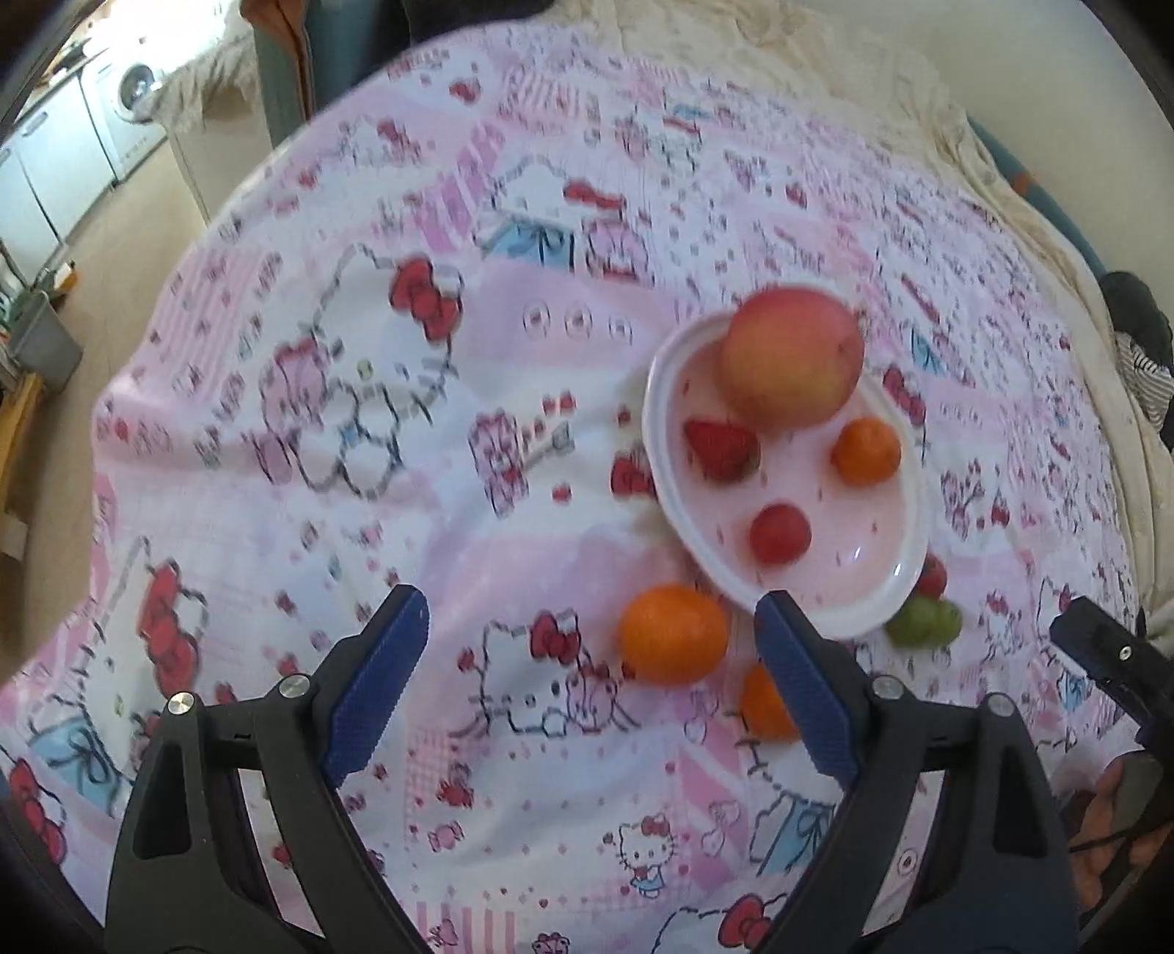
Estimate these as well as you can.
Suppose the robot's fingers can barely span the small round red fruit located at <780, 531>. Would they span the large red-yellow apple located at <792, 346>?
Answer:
no
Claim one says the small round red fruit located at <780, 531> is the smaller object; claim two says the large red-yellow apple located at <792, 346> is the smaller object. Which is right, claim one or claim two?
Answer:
claim one
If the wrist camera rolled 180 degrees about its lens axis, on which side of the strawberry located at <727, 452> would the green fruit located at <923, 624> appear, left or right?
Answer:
left
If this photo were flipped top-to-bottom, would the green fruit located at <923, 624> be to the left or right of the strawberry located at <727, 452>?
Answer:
right
